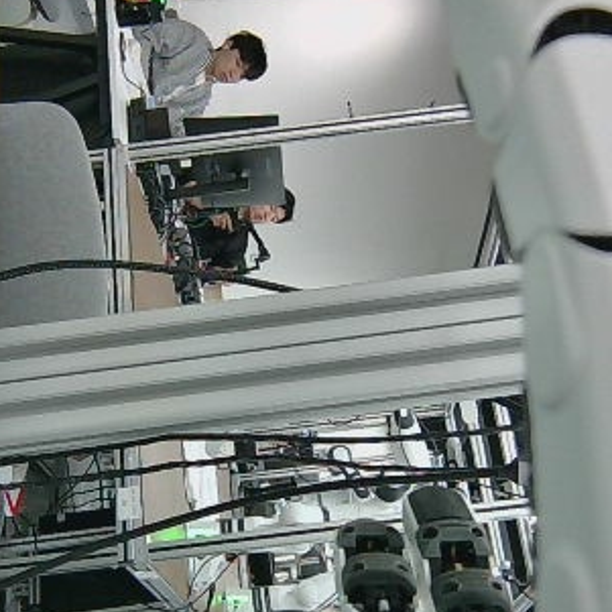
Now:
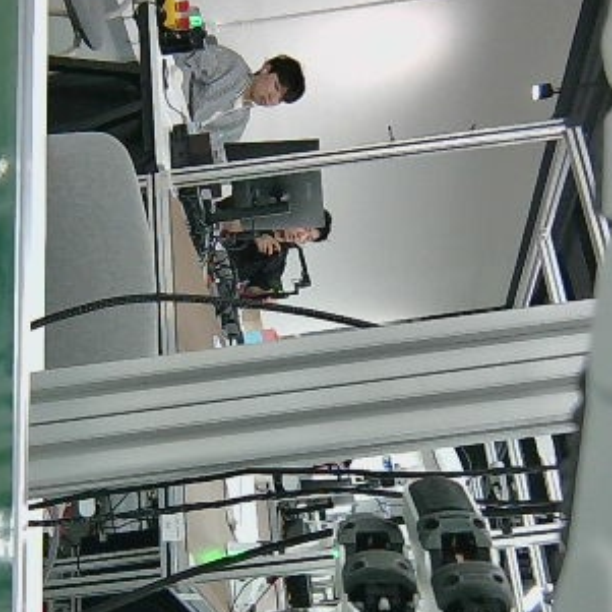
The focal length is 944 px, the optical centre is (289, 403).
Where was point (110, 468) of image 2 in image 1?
[25, 434]
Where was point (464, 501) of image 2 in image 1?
moved
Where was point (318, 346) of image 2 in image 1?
[238, 310]
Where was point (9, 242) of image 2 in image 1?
out of view
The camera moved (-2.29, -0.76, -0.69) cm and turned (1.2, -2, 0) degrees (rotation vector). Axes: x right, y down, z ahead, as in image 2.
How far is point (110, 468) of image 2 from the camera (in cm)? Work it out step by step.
In image 1: (25, 434)
Lens distortion: small
Without the rotation = (25, 434) rotated by (-1.2, 2, 0) degrees = (60, 453)
Shift in x = 60 - 110 = -50 px
Pixels from centre = 60 - 289 = -229 px
Depth = (focal length × move right - pixels from centre × move ahead) / shift = (944 × (-2.29) - (-229) × (-0.69)) / (-50) = (-2161.76 - 158.01) / (-50) = -2319.77 / (-50) = 46.4 cm
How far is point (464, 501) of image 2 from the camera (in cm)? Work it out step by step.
In image 1: it moved, so can't triangulate
Estimated depth ≈ 25.6 cm
